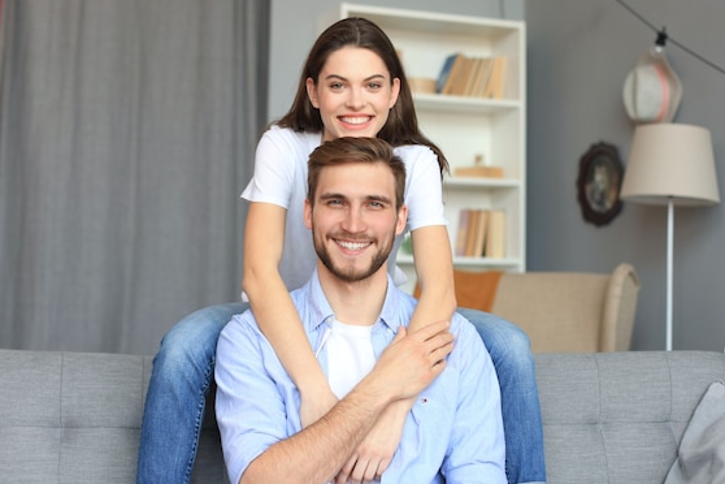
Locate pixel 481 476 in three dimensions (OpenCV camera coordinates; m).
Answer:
(0.21, 0.41, 1.83)

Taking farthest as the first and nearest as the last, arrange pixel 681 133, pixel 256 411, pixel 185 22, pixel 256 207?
pixel 185 22 > pixel 681 133 > pixel 256 207 > pixel 256 411

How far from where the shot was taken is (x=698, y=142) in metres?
3.64

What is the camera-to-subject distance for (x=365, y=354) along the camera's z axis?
1.95m

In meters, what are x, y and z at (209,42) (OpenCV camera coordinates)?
(-0.70, -0.91, 4.73)

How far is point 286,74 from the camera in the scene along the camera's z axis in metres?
4.90

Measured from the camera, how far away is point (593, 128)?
4.64 metres

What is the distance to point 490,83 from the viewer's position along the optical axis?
501 centimetres

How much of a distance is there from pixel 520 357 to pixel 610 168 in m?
2.60

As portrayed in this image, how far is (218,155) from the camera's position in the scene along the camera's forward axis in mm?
4719

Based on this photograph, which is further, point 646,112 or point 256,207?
point 646,112

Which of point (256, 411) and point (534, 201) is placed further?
point (534, 201)

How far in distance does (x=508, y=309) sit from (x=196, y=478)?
2237 mm

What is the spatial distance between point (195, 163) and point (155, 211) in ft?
0.93

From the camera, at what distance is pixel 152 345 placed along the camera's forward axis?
4601 mm

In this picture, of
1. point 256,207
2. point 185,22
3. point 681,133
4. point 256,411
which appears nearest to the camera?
point 256,411

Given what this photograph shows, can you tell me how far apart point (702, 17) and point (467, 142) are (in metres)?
1.54

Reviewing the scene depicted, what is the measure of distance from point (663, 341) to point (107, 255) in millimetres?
2387

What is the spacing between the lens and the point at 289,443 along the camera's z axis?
172 cm

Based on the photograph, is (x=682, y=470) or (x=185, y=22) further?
(x=185, y=22)

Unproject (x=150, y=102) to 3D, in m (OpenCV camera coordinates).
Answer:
(-0.95, -0.63, 4.65)

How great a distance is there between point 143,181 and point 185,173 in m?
0.19

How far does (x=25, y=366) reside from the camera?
2.00 m
